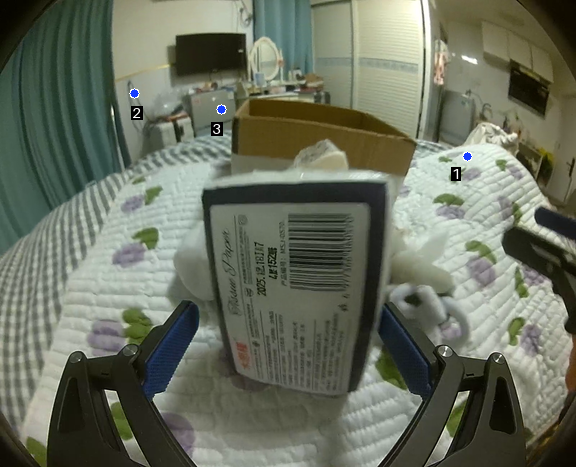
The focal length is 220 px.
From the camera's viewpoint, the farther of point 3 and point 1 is point 3.
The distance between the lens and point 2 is 1217 mm.
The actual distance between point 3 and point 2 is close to 822 mm.
